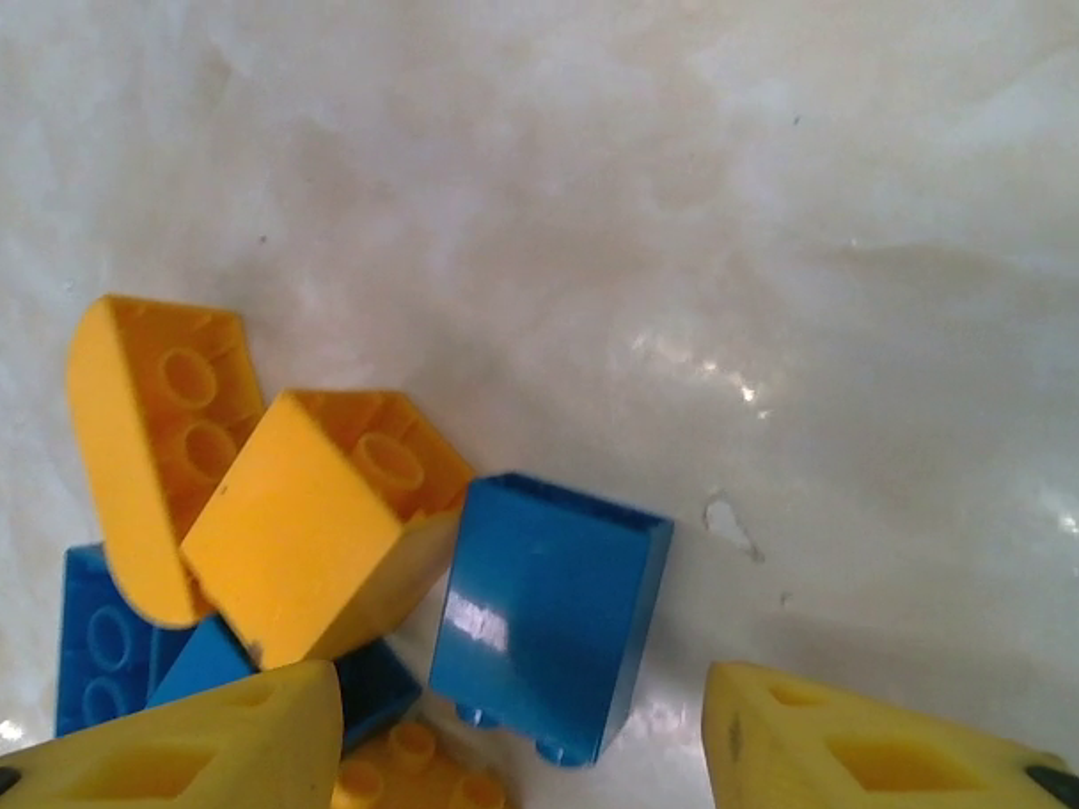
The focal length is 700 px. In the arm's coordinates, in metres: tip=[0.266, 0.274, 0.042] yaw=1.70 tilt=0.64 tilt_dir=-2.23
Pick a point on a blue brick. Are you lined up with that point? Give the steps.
Blue brick: pixel (559, 566)
Where the gripper would land if lowered vertically: (571, 660)
Offset right in the picture ≈ -0.001 m
Offset up in the picture ≈ 0.014 m
Picture right, in the arm's axes = (cos(yaw), sin(yaw)) = (cos(1.70), sin(1.70)) = (-0.129, 0.992)
Picture up, in the arm's axes = (-sin(yaw), cos(yaw)) = (-0.992, -0.129)
Move = offset right · picture right + offset up · picture up = -0.001 · (-0.129, 0.992) + 0.014 · (-0.992, -0.129) = (-0.014, -0.003) m
Target = tip + move = (0.266, 0.274) + (-0.014, -0.003) = (0.252, 0.271) m
Length of the move = √((-0.014)² + (-0.003)²) = 0.014 m
Lined up (within 0.02 m)? 0.014 < 0.02, so yes
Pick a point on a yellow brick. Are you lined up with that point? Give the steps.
Yellow brick: pixel (318, 541)
Where the gripper would land if lowered vertically: (571, 660)
Offset right in the picture ≈ -0.035 m
Offset up in the picture ≈ 0.019 m
Picture right, in the arm's axes = (cos(yaw), sin(yaw)) = (cos(1.70), sin(1.70)) = (-0.129, 0.992)
Picture up, in the arm's axes = (-sin(yaw), cos(yaw)) = (-0.992, -0.129)
Move = offset right · picture right + offset up · picture up = -0.035 · (-0.129, 0.992) + 0.019 · (-0.992, -0.129) = (-0.014, -0.037) m
Target = tip + move = (0.266, 0.274) + (-0.014, -0.037) = (0.252, 0.237) m
Length of the move = √((-0.014)² + (-0.037)²) = 0.040 m
Lined up (within 0.02 m)? 0.040 ≥ 0.02, so no
